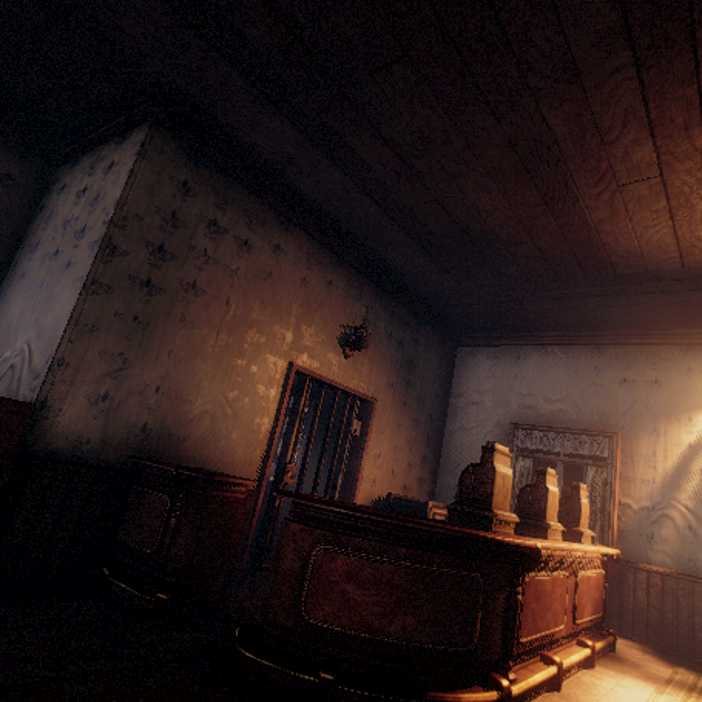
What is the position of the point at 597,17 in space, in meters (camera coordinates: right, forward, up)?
(1.46, 2.72, 1.96)

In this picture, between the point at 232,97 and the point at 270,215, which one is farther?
the point at 270,215

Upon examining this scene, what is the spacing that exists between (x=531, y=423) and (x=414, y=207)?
409cm

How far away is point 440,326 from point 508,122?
15.0ft

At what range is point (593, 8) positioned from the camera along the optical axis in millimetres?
2674

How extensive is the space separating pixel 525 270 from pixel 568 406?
248cm

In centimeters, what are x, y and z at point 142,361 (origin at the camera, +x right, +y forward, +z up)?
(-175, 434, -8)

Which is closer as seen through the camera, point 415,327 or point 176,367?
point 176,367

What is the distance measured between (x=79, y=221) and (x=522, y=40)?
392 cm

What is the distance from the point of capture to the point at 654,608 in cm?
577

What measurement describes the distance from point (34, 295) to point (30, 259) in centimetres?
69

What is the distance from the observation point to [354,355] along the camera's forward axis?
648 centimetres

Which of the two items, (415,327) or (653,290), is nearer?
(653,290)

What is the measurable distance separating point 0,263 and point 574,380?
731 cm

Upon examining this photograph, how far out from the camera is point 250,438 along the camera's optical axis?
521 centimetres

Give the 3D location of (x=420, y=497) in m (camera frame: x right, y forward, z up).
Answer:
(1.10, 7.72, -2.26)

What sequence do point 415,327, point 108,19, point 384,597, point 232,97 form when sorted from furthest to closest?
1. point 415,327
2. point 232,97
3. point 108,19
4. point 384,597

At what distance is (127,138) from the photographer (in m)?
4.58

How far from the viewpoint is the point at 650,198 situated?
4.09m

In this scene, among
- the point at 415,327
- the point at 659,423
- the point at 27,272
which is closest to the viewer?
the point at 27,272

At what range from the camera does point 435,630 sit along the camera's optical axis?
2831 mm

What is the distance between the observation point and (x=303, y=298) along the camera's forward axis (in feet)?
18.9

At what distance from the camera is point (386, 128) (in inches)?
160
